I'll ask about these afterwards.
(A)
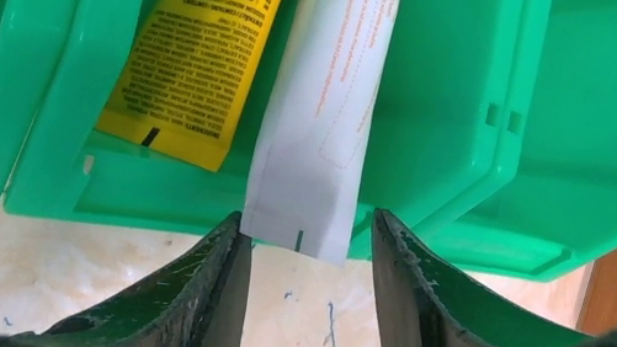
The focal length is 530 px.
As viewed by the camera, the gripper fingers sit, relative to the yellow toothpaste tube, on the right.
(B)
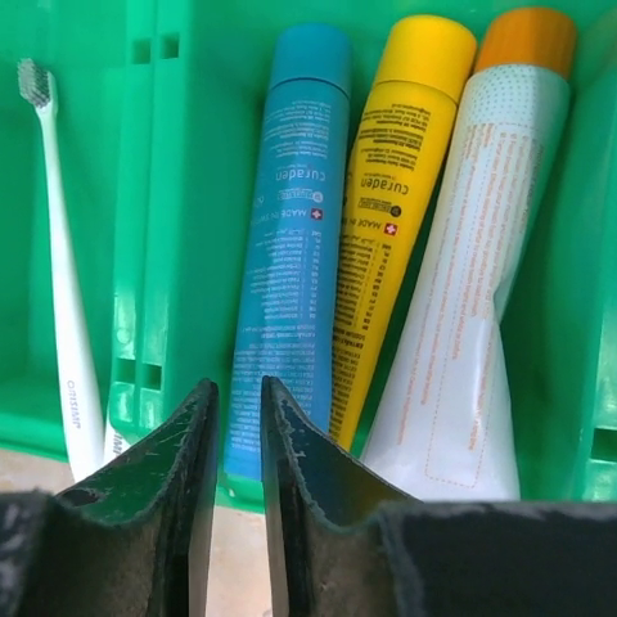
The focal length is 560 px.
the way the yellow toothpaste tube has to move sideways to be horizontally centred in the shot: left.
